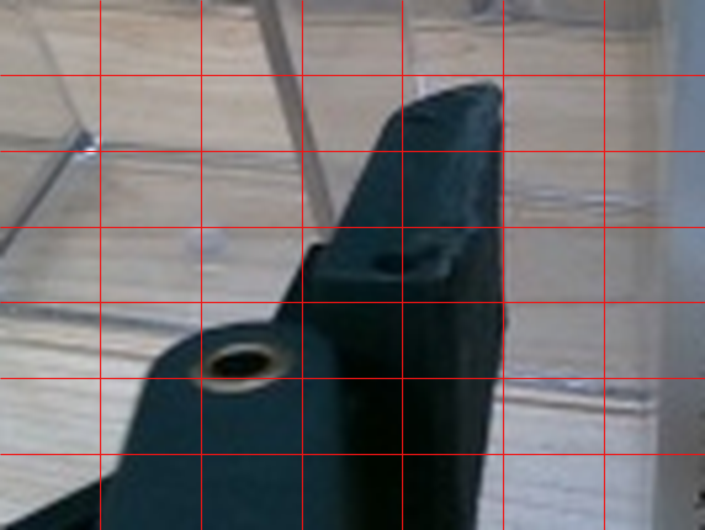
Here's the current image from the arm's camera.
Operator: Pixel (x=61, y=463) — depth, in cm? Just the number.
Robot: 21.7
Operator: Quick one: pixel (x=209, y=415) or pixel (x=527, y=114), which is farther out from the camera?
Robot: pixel (x=527, y=114)
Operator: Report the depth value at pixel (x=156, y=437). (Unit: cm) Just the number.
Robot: 6.9
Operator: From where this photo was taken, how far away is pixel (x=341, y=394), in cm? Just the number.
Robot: 7.4
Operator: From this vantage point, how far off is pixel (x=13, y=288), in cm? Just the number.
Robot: 24.2
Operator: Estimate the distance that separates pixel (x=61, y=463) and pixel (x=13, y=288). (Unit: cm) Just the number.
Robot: 4.2
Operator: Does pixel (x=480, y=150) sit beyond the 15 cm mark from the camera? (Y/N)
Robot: N.
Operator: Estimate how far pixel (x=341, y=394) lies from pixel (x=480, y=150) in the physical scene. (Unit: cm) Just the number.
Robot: 2.7
